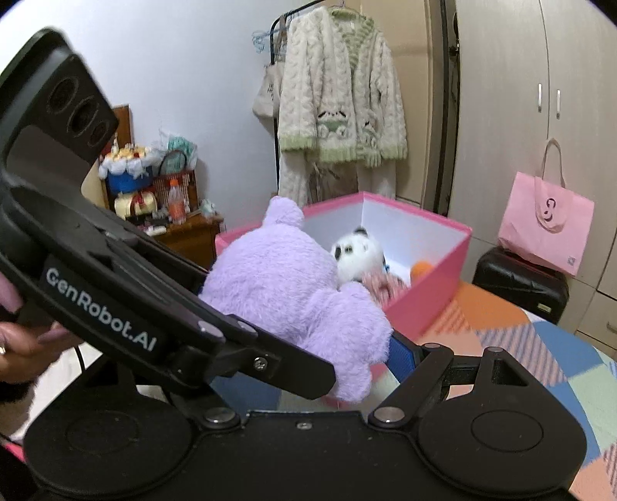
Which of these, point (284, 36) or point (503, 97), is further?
point (284, 36)

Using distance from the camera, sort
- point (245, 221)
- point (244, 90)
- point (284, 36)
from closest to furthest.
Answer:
point (284, 36)
point (244, 90)
point (245, 221)

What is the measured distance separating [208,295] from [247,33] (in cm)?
162.3

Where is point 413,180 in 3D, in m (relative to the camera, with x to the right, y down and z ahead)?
(0.506, -0.400, 1.216)

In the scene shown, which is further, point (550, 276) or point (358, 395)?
point (550, 276)

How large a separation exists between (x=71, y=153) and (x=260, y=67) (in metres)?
1.56

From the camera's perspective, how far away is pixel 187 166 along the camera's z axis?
121.9 cm

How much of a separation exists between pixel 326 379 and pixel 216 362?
54 mm

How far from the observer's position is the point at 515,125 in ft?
2.31

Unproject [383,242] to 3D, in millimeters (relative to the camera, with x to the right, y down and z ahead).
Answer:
(139, -43, 488)

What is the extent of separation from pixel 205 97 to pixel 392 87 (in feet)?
2.92

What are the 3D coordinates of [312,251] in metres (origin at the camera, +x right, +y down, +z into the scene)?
(0.004, -0.007, 0.135)

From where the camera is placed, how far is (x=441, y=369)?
7.8cm

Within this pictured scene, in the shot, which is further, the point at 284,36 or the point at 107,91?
the point at 284,36

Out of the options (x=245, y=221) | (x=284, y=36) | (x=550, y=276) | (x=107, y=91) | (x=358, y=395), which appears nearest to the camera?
(x=358, y=395)

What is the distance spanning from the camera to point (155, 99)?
1055 millimetres

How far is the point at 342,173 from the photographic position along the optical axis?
4.708 ft

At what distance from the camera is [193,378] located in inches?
2.55

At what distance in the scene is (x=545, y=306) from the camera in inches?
25.55

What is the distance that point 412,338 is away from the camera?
1.016 ft

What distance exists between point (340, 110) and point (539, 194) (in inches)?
29.75

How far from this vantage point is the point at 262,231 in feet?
0.46

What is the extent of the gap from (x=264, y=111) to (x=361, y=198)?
113.8 centimetres
